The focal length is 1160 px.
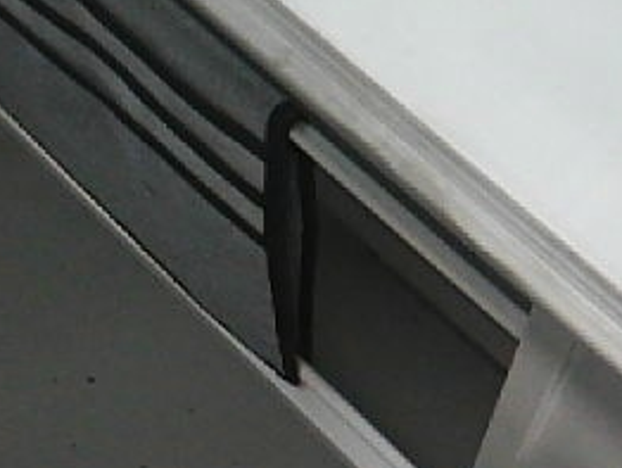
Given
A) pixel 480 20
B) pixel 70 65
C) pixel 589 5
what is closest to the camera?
pixel 589 5

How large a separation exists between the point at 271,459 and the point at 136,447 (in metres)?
0.13

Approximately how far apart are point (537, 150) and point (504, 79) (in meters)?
0.02

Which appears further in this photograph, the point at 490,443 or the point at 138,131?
the point at 138,131

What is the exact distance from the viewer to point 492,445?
0.53 m

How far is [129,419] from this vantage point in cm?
117.0

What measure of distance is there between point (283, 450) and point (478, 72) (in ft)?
2.82

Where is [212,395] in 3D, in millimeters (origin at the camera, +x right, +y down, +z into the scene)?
(-100, 164, 1182)

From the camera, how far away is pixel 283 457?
114.9cm

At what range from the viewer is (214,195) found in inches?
23.51

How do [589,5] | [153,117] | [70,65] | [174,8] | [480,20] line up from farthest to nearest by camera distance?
[70,65]
[153,117]
[174,8]
[480,20]
[589,5]

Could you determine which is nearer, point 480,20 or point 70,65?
point 480,20

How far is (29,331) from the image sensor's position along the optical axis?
3.998 ft

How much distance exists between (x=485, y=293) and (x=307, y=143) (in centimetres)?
10.0

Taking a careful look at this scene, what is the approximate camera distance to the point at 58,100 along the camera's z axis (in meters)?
0.70

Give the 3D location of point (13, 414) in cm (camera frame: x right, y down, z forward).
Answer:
(-29.5, 18.0, 117.4)

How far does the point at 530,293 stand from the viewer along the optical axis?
340 mm

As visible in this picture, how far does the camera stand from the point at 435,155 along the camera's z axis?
35.3 cm

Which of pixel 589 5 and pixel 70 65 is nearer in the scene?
pixel 589 5

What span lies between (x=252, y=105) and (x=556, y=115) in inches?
8.09

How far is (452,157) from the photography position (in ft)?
1.15

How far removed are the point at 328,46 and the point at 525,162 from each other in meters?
0.08

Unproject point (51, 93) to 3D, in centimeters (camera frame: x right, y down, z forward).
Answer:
(-15.2, -8.2, 70.3)
